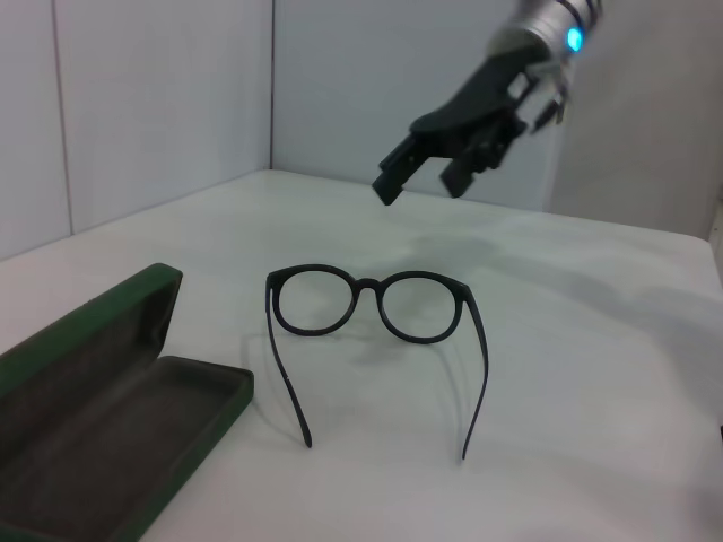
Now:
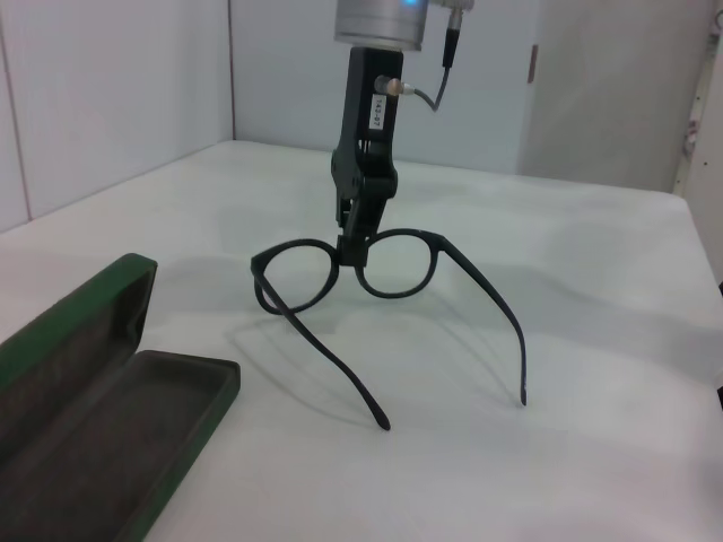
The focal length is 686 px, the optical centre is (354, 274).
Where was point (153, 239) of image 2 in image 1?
[185, 257]
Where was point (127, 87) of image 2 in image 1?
[171, 115]
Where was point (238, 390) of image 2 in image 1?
[252, 397]
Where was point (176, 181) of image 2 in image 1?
[212, 205]
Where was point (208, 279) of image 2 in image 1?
[233, 296]
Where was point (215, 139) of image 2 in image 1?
[252, 167]
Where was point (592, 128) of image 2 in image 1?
[629, 172]
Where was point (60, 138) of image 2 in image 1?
[106, 159]
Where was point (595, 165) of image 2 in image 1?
[631, 209]
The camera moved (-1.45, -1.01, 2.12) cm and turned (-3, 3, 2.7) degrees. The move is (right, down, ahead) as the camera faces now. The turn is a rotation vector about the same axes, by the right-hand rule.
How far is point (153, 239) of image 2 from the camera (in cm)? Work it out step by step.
In image 1: (185, 257)
Lens distortion: small
With the camera's turn undone = (185, 257) rotated by (3, -3, -2.7) degrees = (144, 229)
Shift in y = 229 − 239 = -10 px
Pixels from centre = 229 − 274 = -45 px
Depth = (focal length × move down − pixels from centre × move ahead) / shift = (686 × (-1.01) − (-45) × 2.12) / (-10) = (-692.86 − (-95.4)) / (-10) = -597.46 / (-10) = 59.7 cm
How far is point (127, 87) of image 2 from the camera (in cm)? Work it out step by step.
In image 1: (171, 115)
Lens distortion: small
With the camera's turn undone = (171, 115) rotated by (3, -3, -2.7) degrees = (121, 84)
Shift in x = 121 − 127 = -6 px, too small to triangulate
Estimated depth ≈ 72.8 cm
